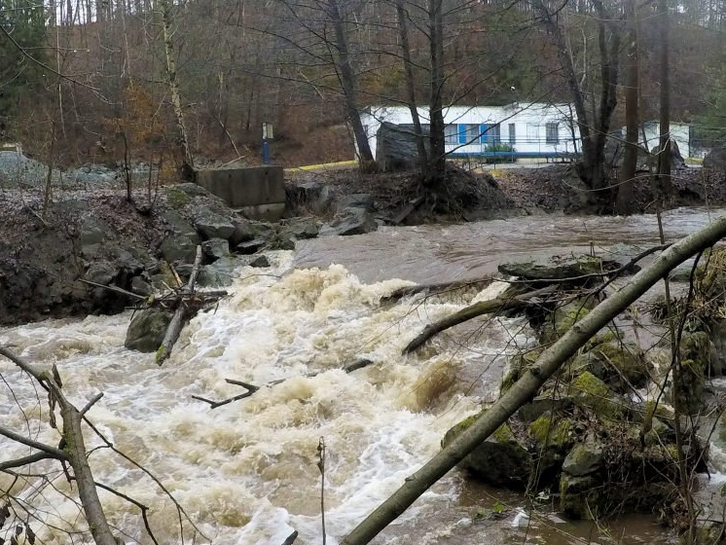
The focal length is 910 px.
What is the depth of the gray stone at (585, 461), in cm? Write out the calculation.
Opposite edges: (563, 462), (603, 462)
Physical size ≈ 30.0 cm
Size in the image = 603 - 563 = 40 px
Distance = focal length · physical size / size in the image = 910 · 30.0 / 40 = 682.5 cm
